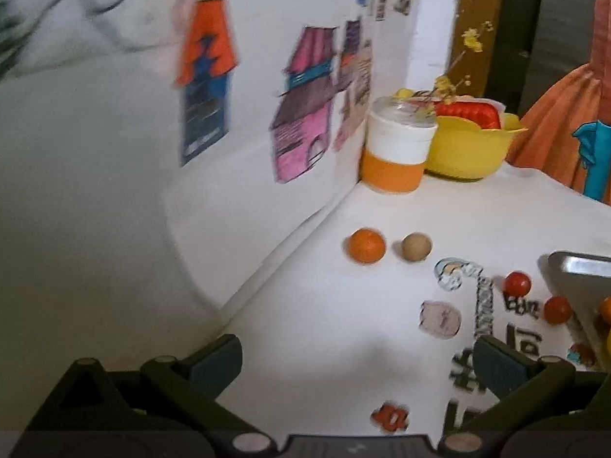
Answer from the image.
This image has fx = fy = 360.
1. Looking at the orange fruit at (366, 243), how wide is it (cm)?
3.2 cm.
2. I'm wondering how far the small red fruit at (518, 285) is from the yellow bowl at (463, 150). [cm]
23.5 cm.
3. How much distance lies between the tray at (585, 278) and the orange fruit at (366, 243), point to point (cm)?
25.0 cm.
